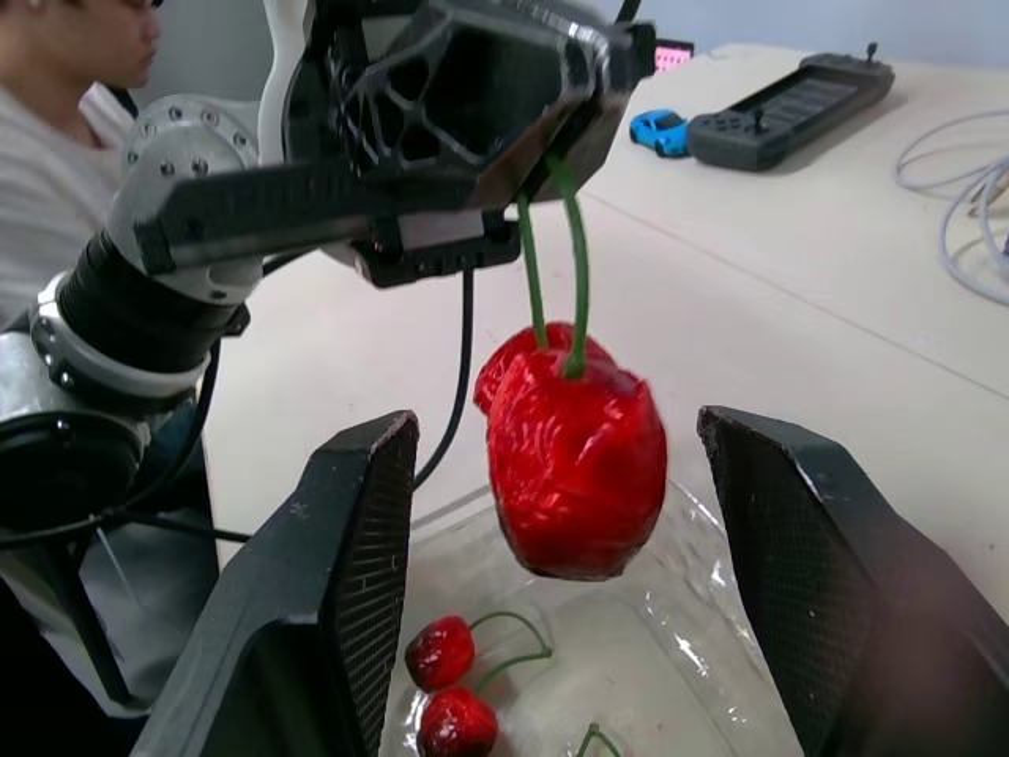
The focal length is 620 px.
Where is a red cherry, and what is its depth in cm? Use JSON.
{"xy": [439, 655], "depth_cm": 25.7}
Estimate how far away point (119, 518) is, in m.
0.276
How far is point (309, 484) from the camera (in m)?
0.072
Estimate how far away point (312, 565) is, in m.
0.061
